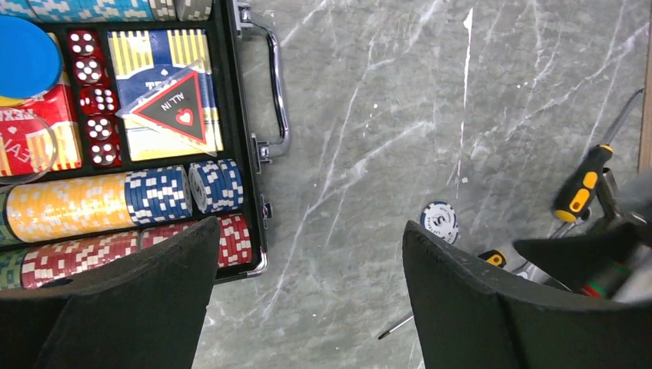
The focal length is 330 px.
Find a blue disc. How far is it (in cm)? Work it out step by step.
Pixel: (27, 46)
Endpoints: (31, 22), (31, 97)
Size in the image = 97 - 22 = 75 px
Real size ~ 4.6 cm
Depth = focal length * real size / size in the image = 330 * 4.6 / 75 = 20.2 cm
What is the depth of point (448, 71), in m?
0.337
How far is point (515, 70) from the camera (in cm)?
35.9
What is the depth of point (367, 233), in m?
0.328
